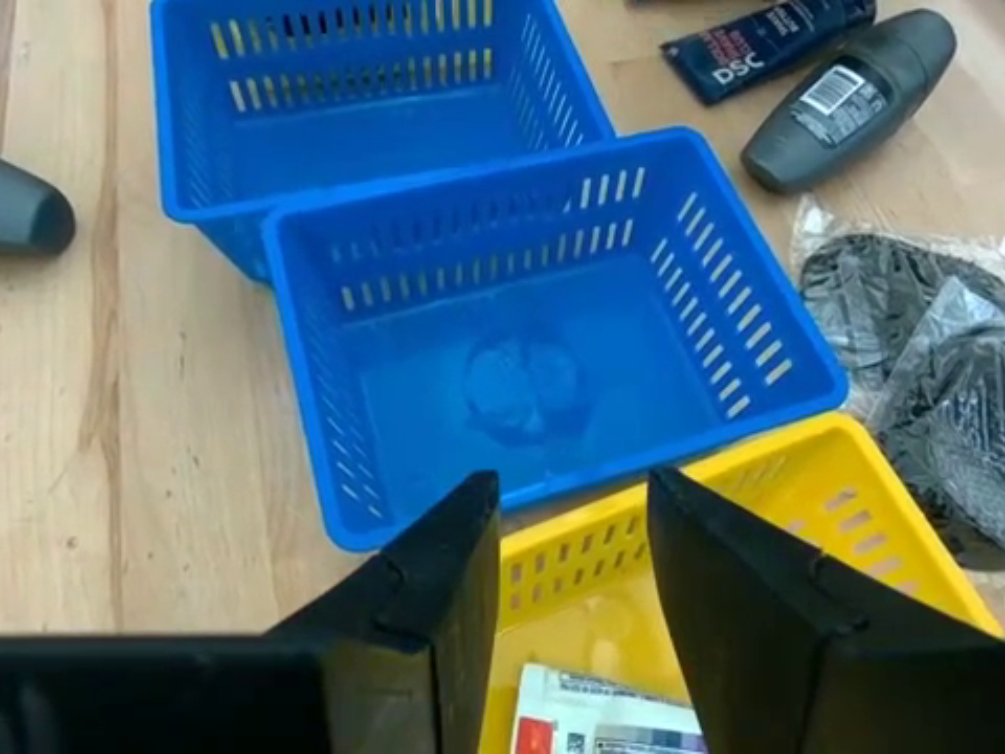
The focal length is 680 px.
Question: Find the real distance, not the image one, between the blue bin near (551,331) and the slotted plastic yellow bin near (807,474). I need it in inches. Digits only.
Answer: 4.1

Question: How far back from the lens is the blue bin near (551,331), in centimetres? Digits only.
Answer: 26.2

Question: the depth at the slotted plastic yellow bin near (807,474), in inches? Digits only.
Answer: 8.0

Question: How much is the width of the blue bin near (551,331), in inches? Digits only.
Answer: 5.9

